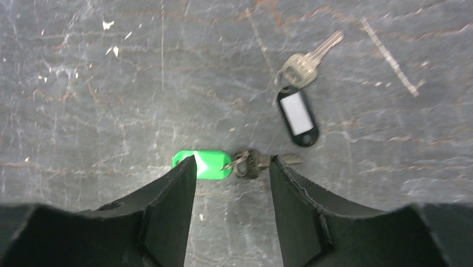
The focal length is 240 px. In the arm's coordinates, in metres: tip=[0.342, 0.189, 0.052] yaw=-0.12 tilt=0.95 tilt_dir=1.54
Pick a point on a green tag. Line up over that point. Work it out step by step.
Green tag: at (211, 159)
Going straight down, the gripper lands at: (239, 158)
Error right in the picture ≈ -0.022 m
Error up in the picture ≈ -0.001 m
Picture right, in the arm's axes = (cos(yaw), sin(yaw)) = (cos(-0.12), sin(-0.12)) = (0.993, -0.120)
Picture up, in the arm's axes = (-sin(yaw), cos(yaw)) = (0.120, 0.993)
Move = error right × picture right + error up × picture up = -0.022 × (0.993, -0.120) + (-0.001) × (0.120, 0.993) = (-0.022, 0.002) m
New position = tip + move = (0.342, 0.189) + (-0.022, 0.002) = (0.320, 0.191) m
Length of the move = √((-0.022)² + 0.002²) = 0.022 m
Already lined up (within 0.02 m)? 0.022 ≥ 0.02, so no
